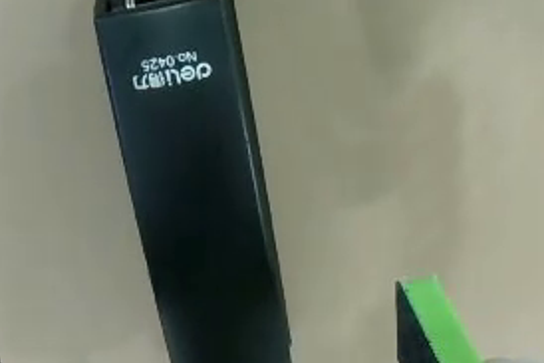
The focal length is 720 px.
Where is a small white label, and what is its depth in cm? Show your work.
Location: (167, 70)
Opposite edges: (134, 75), (209, 65)
Apparent size = √((209 - 134)² + (75 - 65)²) = 76 px
Real size ≈ 1.5 cm
Distance = focal length · real size / apparent size = 720 · 1.5 / 76 = 14.2 cm
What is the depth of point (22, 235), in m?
0.204
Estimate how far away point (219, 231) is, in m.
0.151
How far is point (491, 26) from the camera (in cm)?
18.1
